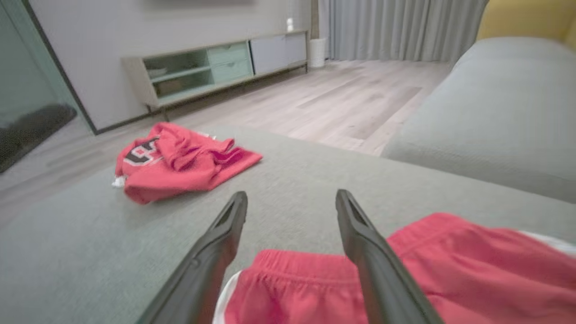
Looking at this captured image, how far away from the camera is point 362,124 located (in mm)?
1368

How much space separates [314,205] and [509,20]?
8.624ft

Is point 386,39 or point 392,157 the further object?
point 386,39

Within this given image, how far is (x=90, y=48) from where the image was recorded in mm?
1515

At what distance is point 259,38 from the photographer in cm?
214.9

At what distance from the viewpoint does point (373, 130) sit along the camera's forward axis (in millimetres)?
1297

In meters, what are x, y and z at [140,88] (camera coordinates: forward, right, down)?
(1.735, -1.174, -0.731)

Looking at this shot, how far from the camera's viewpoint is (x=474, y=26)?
7.839 feet

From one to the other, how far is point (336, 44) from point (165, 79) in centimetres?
279.7

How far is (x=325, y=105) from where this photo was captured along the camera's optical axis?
1.738 m

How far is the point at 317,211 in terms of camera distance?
0.252 meters

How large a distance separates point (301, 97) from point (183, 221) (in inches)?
75.69

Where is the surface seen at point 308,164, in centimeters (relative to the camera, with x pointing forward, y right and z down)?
(34.8, 3.1, -2.5)

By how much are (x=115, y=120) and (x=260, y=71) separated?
1.391 meters

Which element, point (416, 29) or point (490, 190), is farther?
point (416, 29)

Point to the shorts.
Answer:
[450,269]

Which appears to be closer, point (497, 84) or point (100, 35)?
point (497, 84)

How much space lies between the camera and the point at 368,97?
1798 mm
